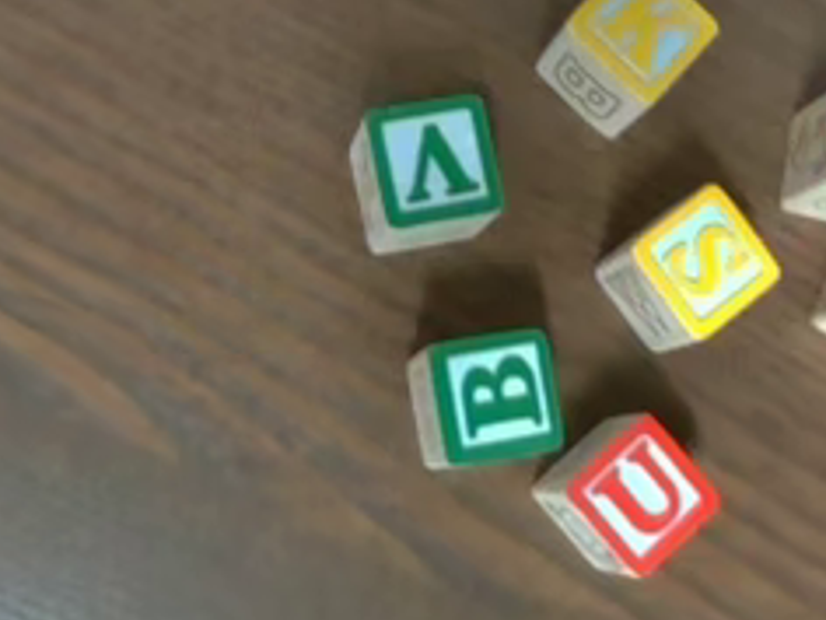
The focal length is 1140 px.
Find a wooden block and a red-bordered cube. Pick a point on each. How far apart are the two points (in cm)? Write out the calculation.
Wooden block: at (638, 26), depth ~ 28.9 cm
Red-bordered cube: at (631, 499), depth ~ 28.2 cm
Gap in the image plane ~ 12.0 cm
Depth gap = 28.9 - 28.2 = 0.7 cm
Total distance = sqrt(gap in the image plane**2 + depth gap**2) = sqrt(12.0**2 + 0.7**2) = 12.0 cm
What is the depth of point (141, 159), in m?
0.30
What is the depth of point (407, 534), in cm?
30.5
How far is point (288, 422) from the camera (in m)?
0.30
